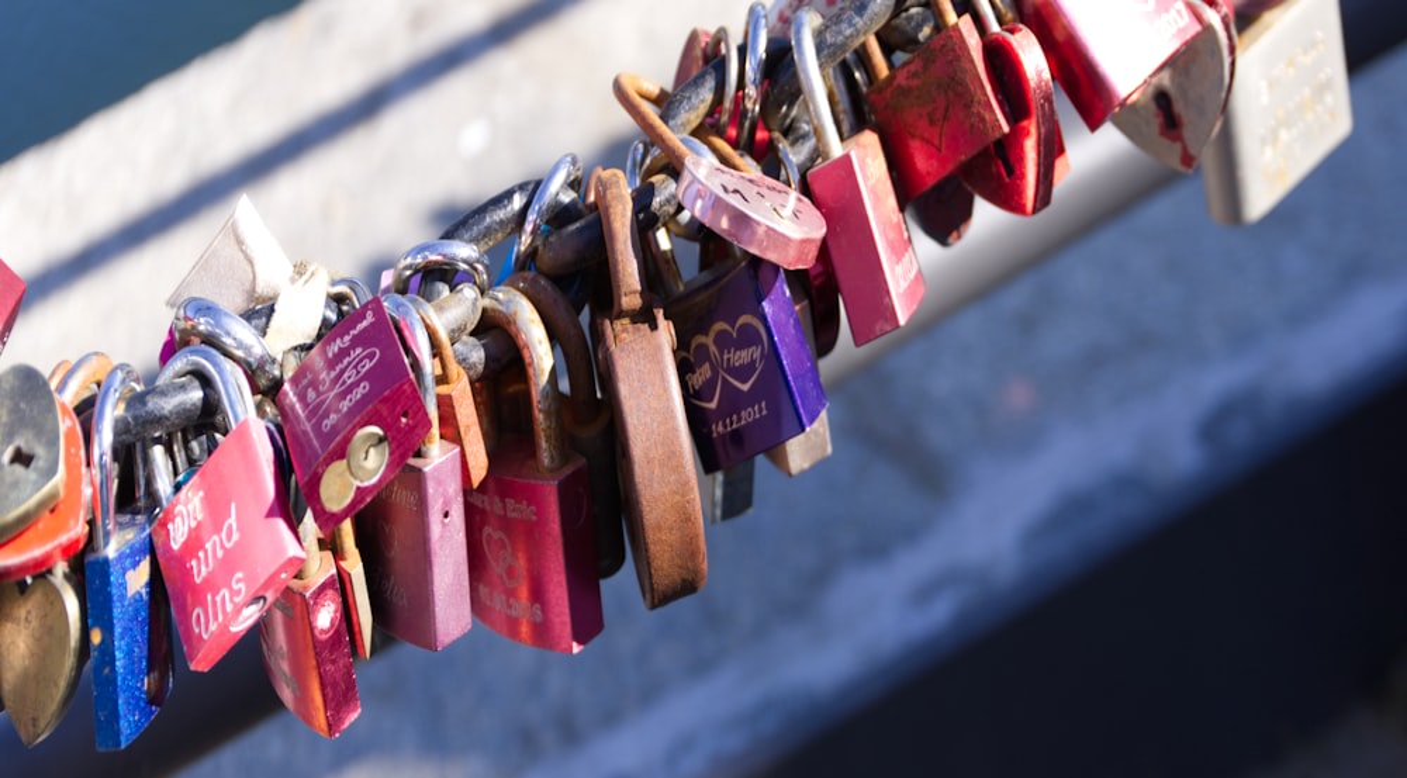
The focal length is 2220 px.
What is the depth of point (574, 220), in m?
0.43
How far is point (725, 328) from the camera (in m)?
0.44
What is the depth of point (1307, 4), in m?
0.57
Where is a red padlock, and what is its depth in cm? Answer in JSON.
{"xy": [535, 509], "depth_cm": 42.8}
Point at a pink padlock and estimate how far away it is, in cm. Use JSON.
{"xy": [225, 522], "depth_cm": 37.2}
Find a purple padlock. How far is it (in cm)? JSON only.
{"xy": [352, 415], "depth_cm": 37.2}
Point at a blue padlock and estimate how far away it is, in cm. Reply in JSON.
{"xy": [123, 588], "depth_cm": 37.6}
